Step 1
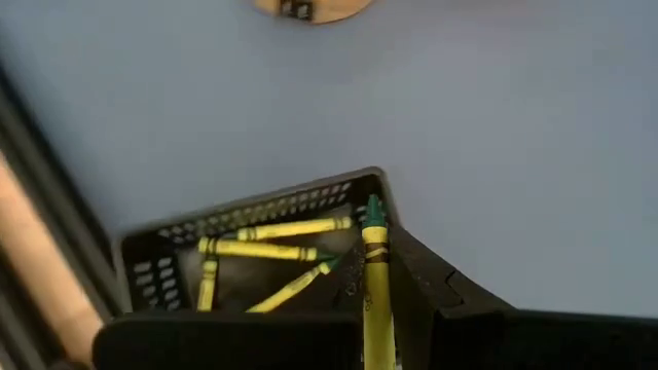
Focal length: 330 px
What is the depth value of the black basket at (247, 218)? 0.214 m
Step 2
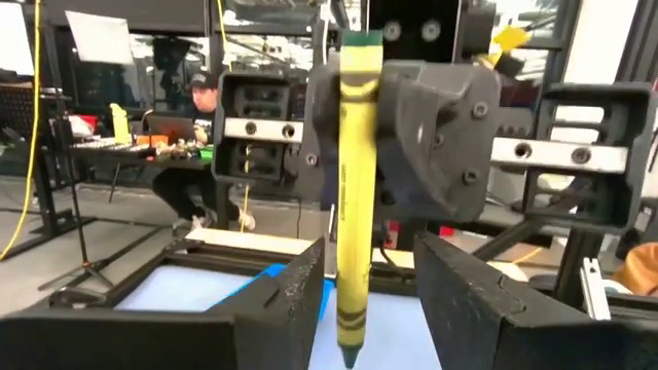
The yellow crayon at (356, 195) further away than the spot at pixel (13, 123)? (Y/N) N
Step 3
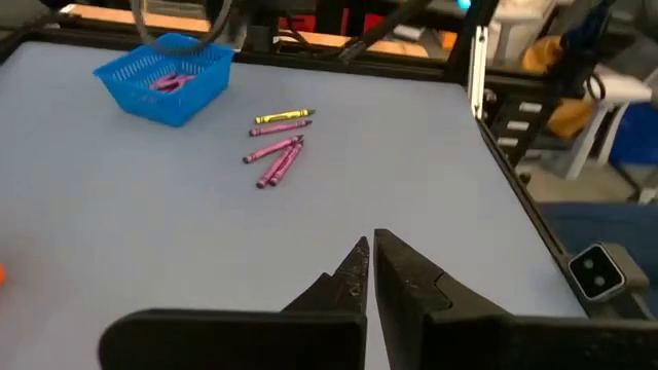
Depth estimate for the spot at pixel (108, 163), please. 0.374 m
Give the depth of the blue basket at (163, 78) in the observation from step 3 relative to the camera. 0.494 m
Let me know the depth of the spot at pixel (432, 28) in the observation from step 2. 0.156 m
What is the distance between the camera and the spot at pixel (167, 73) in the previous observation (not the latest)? 3.218 m
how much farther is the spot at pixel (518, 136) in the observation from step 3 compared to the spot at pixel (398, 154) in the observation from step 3 0.254 m
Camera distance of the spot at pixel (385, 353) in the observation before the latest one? 0.452 m
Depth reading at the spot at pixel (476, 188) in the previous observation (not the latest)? 0.123 m
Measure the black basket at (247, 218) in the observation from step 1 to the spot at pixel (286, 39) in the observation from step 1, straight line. 0.147 m
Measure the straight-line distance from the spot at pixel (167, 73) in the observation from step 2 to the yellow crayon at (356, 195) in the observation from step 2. 3.703 m
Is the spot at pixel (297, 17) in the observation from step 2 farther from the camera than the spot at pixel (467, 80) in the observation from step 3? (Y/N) Y
